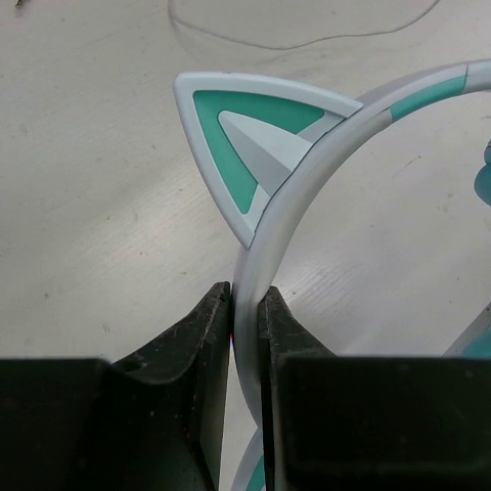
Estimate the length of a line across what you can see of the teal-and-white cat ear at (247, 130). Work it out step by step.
Actual span ~ 4.1 cm
Edge pixels: (179, 76), (294, 168)
Span in pixels = sqrt((294 - 179)**2 + (168 - 76)**2) = 147 px
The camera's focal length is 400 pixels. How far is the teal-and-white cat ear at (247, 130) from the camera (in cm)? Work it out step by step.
Depth = focal length * actual span / span in pixels = 400 * 4.1 / 147 = 11.2 cm
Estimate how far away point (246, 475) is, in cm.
15.2
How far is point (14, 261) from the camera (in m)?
0.270
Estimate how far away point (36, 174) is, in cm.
28.1
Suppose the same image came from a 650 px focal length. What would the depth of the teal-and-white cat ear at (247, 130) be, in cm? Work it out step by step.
Depth = focal length * actual span / span in pixels = 650 * 4.1 / 147 = 18.1 cm
